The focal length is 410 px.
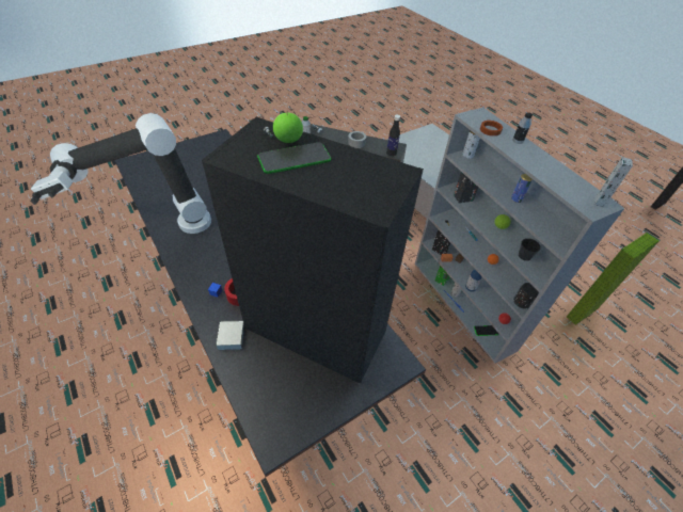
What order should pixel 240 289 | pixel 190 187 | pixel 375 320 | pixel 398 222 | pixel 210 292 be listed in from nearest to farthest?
pixel 398 222
pixel 375 320
pixel 240 289
pixel 210 292
pixel 190 187

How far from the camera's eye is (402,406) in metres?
2.163

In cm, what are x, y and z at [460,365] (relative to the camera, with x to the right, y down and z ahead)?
(68.1, 62.6, 233.7)

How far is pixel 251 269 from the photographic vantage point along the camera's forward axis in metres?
1.172

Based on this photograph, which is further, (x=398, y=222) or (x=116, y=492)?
(x=116, y=492)

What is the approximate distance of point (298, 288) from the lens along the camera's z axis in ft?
3.696

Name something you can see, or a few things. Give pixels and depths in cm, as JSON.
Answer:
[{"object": "phone", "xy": [294, 158], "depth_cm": 94.8}, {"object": "box", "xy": [231, 335], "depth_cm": 142.2}]

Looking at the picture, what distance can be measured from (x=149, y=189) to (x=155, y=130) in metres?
0.644

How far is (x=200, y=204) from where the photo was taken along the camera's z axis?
1.705m

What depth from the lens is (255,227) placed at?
1.022m

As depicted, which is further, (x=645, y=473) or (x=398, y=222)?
(x=645, y=473)

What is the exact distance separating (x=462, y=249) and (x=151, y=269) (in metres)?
1.992

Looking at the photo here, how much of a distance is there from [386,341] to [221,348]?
58.1 cm

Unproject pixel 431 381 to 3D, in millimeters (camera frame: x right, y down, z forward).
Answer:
(500, 696, 2265)

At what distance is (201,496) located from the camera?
1852mm

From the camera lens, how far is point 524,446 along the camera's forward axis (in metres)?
2.055

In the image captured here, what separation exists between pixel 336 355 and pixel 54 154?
129.8 centimetres

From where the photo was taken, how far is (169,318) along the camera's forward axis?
246.4 centimetres
